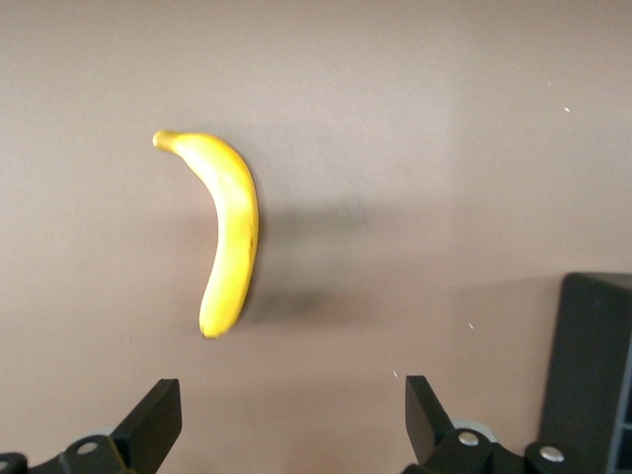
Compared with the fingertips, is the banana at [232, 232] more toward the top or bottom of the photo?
Top.

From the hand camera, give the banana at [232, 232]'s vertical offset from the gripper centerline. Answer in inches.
Up: 2 inches.

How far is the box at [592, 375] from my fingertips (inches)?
12 inches.

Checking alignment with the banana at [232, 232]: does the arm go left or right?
Left.

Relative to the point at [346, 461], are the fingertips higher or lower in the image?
Higher.

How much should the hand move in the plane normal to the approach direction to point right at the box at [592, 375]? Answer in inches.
Right: 10 inches; down: 3 inches.

